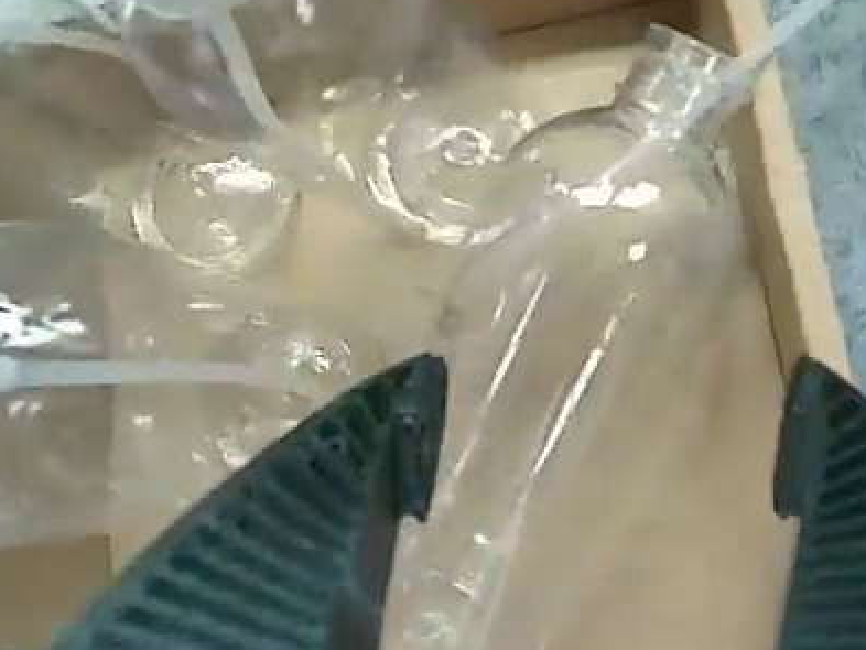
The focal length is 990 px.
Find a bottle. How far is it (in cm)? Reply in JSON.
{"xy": [576, 325], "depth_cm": 19.4}
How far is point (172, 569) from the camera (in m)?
0.087
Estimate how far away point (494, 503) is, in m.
0.190
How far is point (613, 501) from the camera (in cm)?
18.5
